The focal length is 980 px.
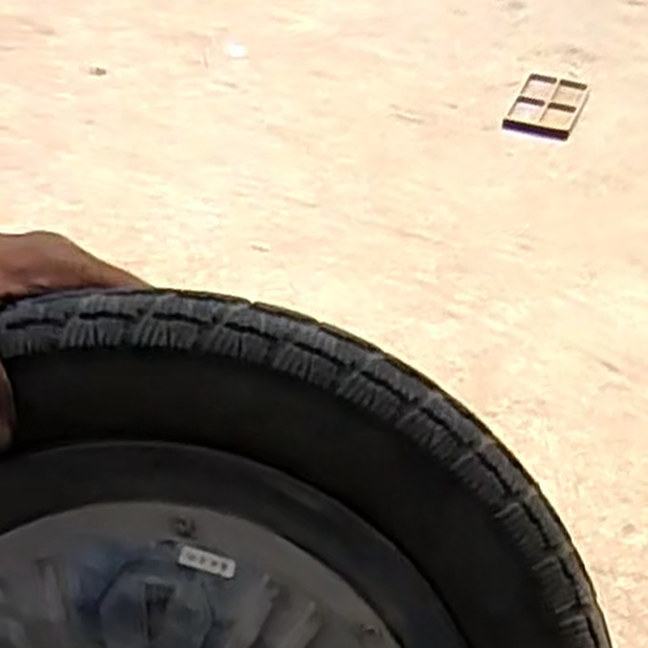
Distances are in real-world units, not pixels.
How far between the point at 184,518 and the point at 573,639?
0.475 ft

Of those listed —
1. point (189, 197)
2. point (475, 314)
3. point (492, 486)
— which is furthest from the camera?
point (189, 197)

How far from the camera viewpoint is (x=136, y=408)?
327 millimetres

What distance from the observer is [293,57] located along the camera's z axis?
97.6 centimetres

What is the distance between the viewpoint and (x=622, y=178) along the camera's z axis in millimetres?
847

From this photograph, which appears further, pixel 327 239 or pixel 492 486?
pixel 327 239

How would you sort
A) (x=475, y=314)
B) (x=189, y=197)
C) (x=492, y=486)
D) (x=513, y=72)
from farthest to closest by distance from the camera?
1. (x=513, y=72)
2. (x=189, y=197)
3. (x=475, y=314)
4. (x=492, y=486)

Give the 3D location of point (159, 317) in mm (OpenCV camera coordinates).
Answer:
(-54, -2, 334)

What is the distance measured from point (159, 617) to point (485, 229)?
0.539m

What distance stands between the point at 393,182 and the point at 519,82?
0.194m

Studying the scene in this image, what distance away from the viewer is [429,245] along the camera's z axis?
0.795 metres

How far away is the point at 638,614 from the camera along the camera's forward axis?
56.2 centimetres

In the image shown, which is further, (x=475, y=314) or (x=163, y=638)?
(x=475, y=314)

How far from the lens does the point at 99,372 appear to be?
325 millimetres

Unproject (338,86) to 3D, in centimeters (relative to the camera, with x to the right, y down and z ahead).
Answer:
(1.6, -22.0, 94.1)

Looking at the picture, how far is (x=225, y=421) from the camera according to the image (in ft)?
1.078

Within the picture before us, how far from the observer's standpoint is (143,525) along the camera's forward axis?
345 millimetres

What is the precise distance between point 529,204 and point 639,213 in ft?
0.303

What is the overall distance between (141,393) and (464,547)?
0.396 feet

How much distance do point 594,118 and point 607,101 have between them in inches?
1.22

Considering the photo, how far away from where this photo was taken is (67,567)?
1.104ft

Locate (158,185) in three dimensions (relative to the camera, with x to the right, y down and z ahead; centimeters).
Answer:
(-13.8, -11.5, 85.8)
